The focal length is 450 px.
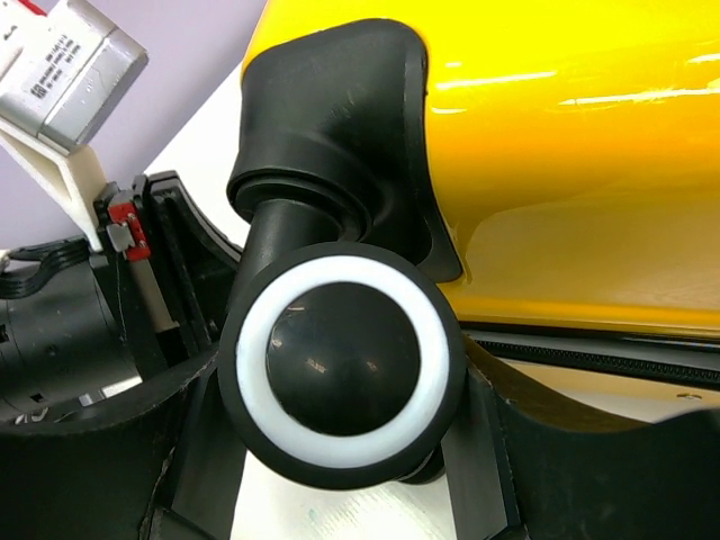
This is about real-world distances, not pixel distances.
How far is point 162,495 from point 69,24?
0.141 m

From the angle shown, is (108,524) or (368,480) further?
(368,480)

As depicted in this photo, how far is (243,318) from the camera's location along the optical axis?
0.103 metres

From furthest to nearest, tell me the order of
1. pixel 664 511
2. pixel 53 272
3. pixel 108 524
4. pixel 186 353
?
pixel 53 272 → pixel 186 353 → pixel 108 524 → pixel 664 511

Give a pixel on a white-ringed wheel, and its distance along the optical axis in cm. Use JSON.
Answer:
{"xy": [341, 362], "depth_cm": 9.7}

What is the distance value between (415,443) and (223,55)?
66.9 cm

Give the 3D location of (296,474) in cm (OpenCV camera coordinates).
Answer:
(-1.4, 4.4, 9.7)

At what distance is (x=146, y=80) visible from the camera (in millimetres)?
575

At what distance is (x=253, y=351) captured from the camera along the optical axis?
0.328 ft

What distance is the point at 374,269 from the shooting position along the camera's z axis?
0.352 feet

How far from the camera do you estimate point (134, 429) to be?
81 mm

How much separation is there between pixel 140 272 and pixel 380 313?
0.377ft

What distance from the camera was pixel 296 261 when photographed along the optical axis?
0.353 ft

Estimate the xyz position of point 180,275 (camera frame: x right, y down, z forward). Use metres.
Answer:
(-0.076, 0.001, 0.185)

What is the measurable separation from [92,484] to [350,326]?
55 mm

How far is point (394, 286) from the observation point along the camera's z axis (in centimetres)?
10.7

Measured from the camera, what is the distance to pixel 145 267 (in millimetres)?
174

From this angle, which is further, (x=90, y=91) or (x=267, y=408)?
(x=90, y=91)
